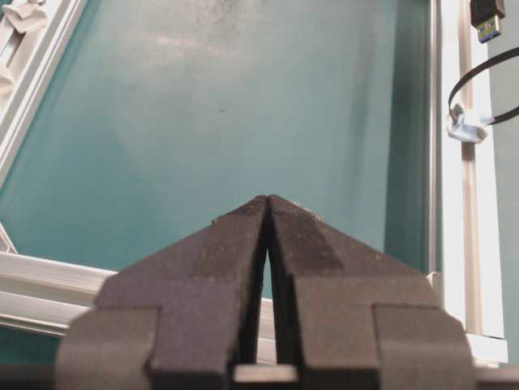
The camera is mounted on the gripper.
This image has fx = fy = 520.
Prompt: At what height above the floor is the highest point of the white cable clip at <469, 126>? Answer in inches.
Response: 1.5

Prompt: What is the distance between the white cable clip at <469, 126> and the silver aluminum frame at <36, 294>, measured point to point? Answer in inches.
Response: 9.6

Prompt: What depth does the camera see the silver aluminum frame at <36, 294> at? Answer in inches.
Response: 9.7

